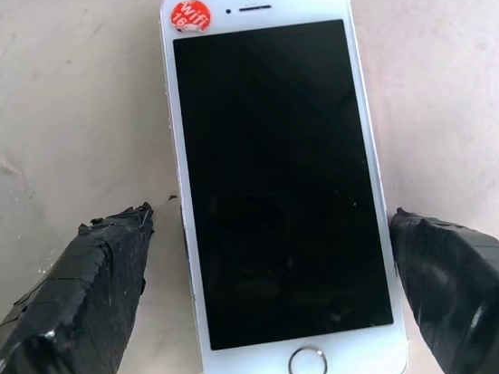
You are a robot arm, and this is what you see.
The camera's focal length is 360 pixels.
the red round sticker width: 1 centimeter
range to the slim white smartphone: 9 centimeters
the red round sticker observed depth: 10 centimeters
